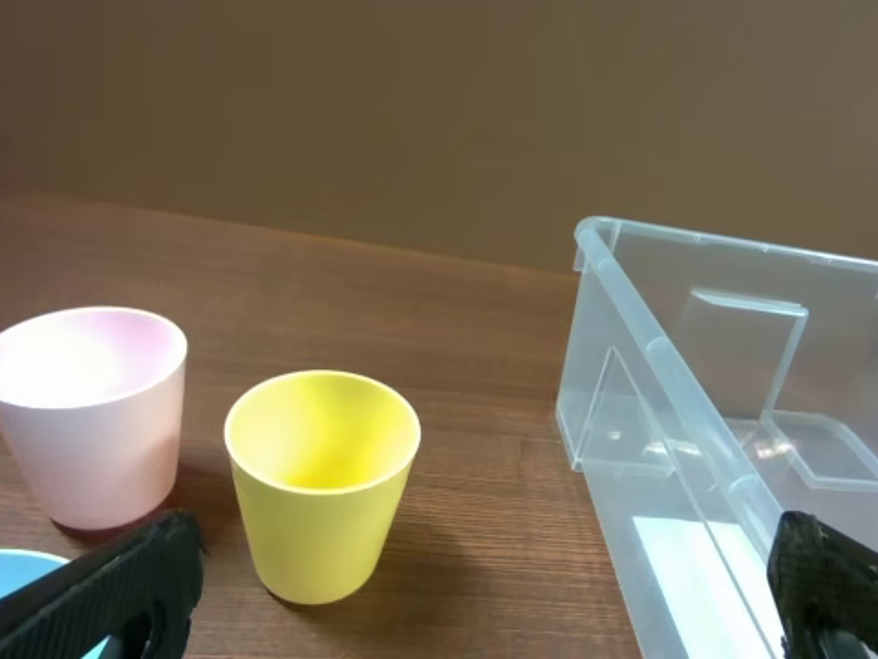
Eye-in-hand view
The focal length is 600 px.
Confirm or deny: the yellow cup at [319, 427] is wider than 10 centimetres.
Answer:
No.
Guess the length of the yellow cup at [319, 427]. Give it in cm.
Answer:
9.9 centimetres.
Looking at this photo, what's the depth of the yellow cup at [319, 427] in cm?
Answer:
27.9 centimetres.
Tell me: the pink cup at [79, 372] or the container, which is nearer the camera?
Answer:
The pink cup.
